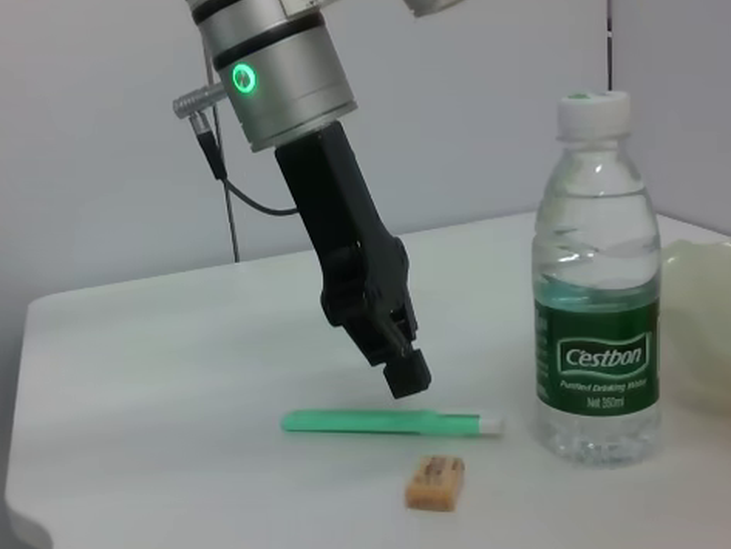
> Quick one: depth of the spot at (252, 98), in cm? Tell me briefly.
42 cm from the camera.
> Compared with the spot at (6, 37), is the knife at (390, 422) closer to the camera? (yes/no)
yes
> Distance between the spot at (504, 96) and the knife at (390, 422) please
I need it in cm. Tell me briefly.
52 cm
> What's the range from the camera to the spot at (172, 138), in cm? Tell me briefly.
The spot at (172, 138) sits about 86 cm away.
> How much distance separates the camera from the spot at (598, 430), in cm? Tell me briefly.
Looks like 46 cm.
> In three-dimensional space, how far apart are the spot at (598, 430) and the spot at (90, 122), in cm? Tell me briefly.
It comes to 56 cm.
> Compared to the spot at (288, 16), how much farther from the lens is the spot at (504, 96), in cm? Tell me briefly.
Close to 53 cm.
